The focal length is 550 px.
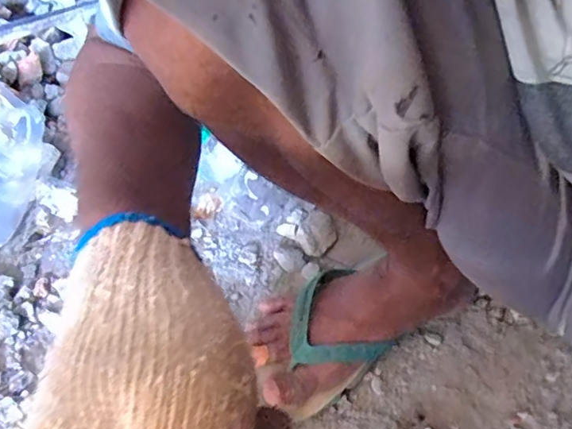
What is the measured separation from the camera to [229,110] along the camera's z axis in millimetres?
234

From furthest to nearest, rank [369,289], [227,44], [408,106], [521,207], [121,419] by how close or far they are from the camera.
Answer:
1. [369,289]
2. [521,207]
3. [408,106]
4. [227,44]
5. [121,419]

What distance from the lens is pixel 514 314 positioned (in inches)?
22.60

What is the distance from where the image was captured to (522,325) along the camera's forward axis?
1.855 ft

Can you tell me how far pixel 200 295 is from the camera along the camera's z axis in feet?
0.545

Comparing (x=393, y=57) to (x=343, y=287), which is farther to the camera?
(x=343, y=287)

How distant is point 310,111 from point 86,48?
8.46 inches

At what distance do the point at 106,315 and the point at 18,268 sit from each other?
540mm

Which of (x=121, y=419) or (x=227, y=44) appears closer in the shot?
(x=121, y=419)

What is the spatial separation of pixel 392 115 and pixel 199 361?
0.117 meters

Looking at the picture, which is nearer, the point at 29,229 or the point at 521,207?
the point at 521,207

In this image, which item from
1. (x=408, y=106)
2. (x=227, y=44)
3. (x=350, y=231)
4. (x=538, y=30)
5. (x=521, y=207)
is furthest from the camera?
(x=350, y=231)

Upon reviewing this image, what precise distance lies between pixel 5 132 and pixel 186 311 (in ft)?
2.120

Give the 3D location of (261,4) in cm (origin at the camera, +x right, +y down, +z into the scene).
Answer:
(-0.8, -6.6, 17.4)

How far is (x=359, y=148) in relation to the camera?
24.3 centimetres

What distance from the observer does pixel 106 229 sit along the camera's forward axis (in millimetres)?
199

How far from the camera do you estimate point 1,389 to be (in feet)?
1.671

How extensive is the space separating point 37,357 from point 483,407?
1.424 ft

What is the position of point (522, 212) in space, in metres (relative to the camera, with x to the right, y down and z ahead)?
(0.127, -0.001, 0.313)

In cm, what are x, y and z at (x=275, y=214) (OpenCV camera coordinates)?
(-1.5, 0.0, 69.3)

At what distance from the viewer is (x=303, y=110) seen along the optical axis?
0.215 m

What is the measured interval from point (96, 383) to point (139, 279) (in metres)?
0.040

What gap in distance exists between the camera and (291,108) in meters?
0.210
